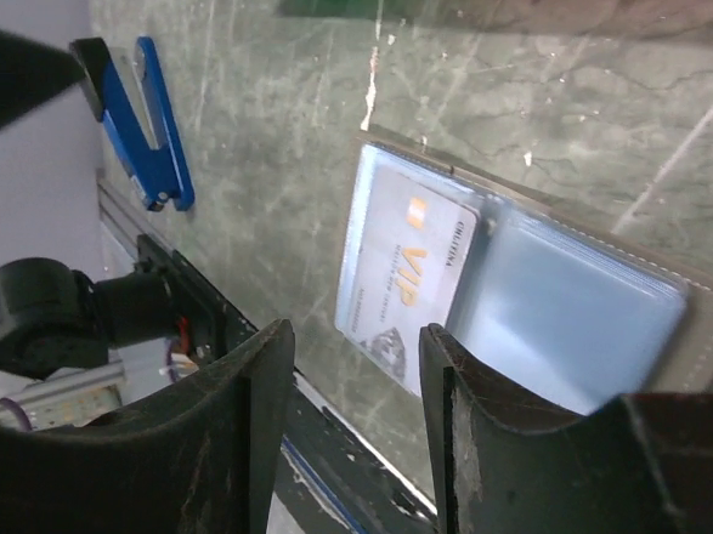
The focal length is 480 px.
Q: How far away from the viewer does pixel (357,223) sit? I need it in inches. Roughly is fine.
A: 8 in
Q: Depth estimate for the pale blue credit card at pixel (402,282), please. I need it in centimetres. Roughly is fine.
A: 20 cm
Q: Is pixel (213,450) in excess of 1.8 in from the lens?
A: yes
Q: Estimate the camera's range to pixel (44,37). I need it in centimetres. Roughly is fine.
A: 55 cm
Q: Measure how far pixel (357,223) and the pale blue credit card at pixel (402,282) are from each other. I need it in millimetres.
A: 35 mm
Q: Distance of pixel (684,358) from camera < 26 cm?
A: yes
